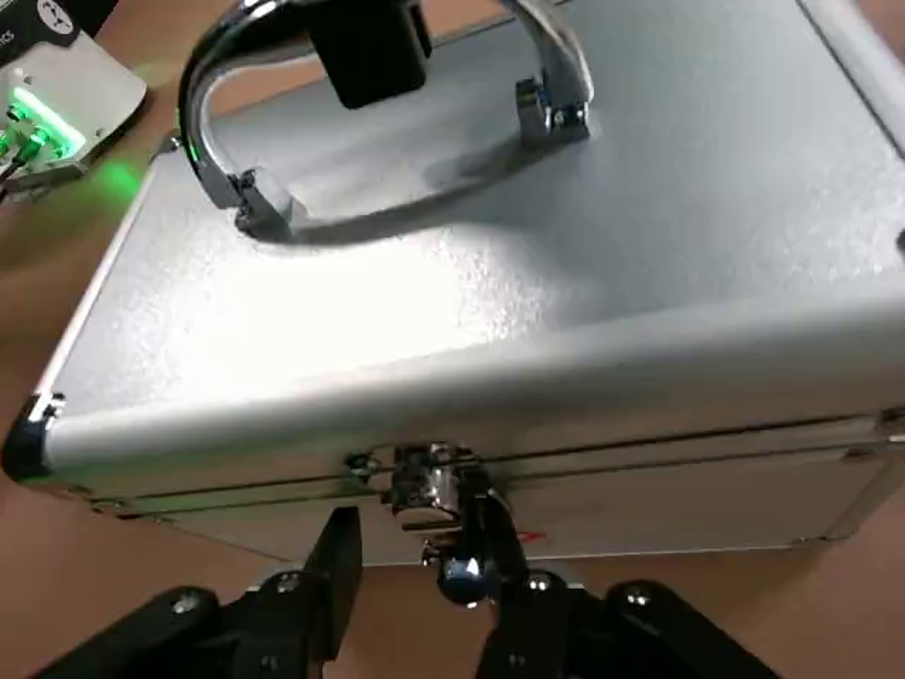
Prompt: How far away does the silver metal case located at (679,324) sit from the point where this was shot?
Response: Roughly 10.8 centimetres

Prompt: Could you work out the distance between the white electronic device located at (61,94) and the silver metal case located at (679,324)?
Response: Roughly 77.6 centimetres

